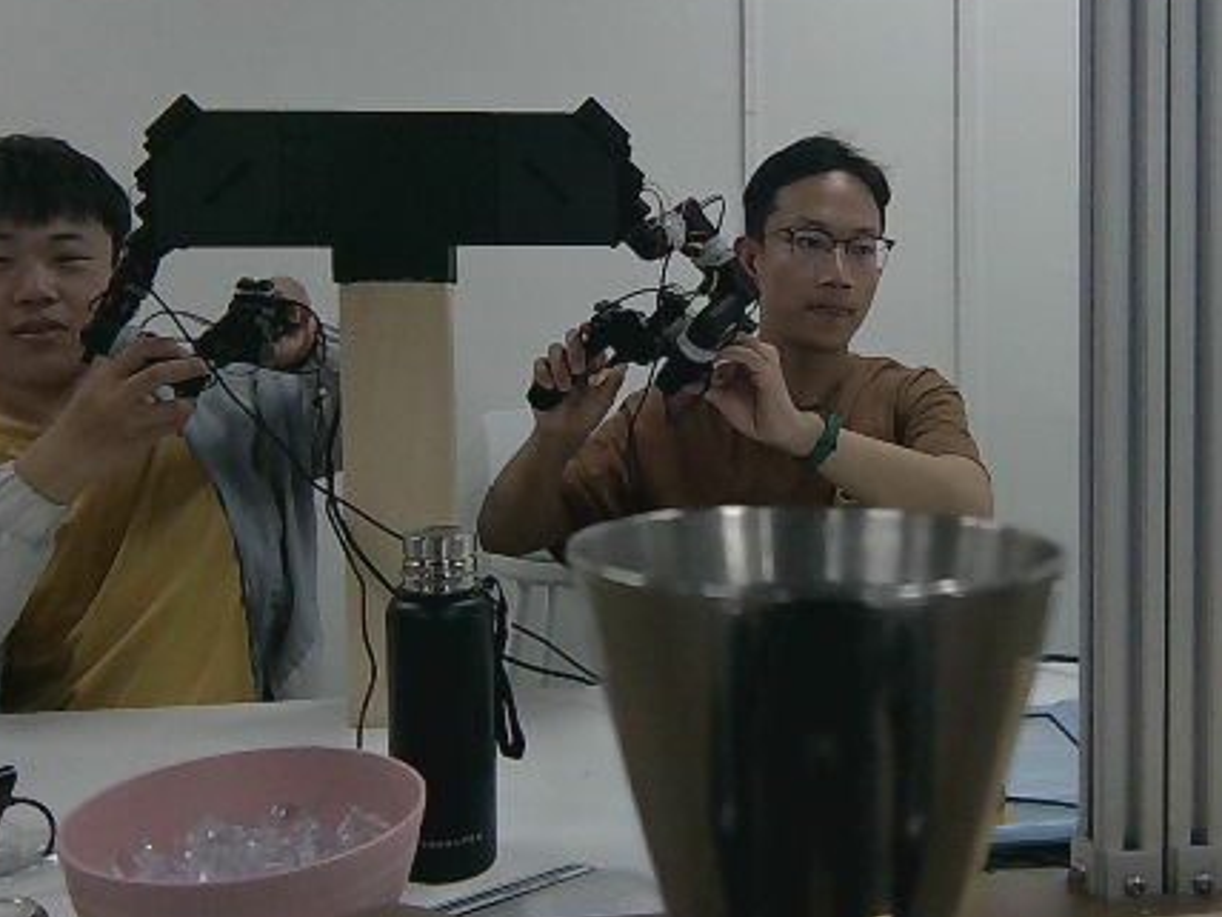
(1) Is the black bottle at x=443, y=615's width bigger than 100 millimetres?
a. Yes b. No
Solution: b. No
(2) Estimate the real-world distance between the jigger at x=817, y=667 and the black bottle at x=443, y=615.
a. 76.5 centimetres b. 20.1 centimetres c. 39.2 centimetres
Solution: a. 76.5 centimetres
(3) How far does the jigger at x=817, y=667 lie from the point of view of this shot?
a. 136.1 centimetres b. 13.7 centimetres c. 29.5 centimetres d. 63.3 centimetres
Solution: b. 13.7 centimetres
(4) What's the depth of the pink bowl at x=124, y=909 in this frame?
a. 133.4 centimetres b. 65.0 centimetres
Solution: b. 65.0 centimetres
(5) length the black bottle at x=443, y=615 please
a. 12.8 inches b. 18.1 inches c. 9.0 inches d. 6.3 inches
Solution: c. 9.0 inches
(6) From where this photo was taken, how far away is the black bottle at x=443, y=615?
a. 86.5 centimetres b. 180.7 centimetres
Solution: a. 86.5 centimetres
